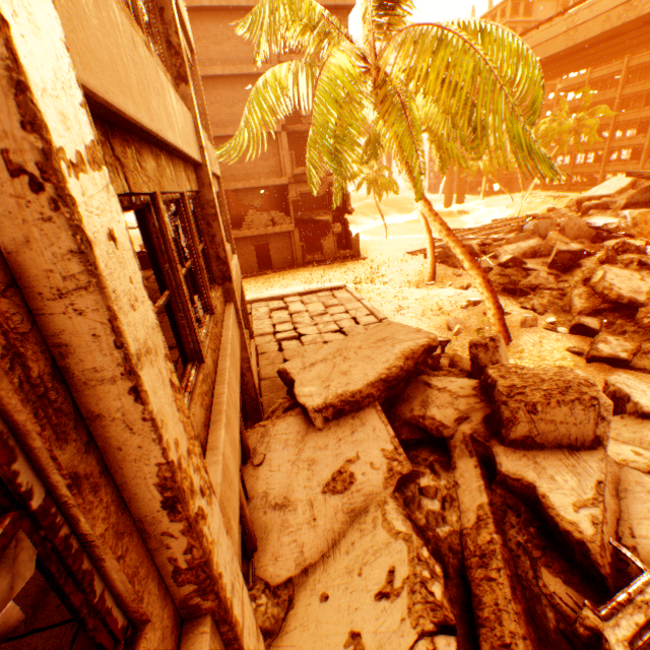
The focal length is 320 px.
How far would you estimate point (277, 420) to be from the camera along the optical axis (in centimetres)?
589

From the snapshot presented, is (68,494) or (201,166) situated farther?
(201,166)

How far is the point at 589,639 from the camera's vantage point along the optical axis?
8.54ft

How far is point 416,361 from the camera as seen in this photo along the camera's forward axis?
6000mm

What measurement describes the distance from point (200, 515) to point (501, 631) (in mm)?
3214

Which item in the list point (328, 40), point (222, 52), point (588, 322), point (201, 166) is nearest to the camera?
point (201, 166)

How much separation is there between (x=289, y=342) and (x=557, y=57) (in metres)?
48.2

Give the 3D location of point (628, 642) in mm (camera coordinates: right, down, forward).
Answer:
(2350, 2460, 2520)

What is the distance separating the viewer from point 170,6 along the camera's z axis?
14.5 ft

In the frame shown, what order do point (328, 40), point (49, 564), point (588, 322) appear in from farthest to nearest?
1. point (588, 322)
2. point (328, 40)
3. point (49, 564)

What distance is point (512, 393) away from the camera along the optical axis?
440 cm

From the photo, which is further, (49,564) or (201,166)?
(201,166)

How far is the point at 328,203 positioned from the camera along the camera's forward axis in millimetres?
31391

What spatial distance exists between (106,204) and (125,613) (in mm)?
1503

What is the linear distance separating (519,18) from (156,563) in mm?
83663

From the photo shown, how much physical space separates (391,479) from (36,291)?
15.1 feet

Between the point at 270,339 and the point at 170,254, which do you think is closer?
the point at 170,254

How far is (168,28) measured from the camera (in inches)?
177

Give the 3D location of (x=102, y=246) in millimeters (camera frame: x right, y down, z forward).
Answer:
(-693, -245, 1011)

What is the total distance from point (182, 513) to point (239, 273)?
30.0ft

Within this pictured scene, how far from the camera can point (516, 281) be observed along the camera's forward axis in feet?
46.8

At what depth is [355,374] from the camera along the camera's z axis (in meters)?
5.92

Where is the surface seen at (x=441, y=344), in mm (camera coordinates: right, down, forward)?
(3556, 606, 9938)
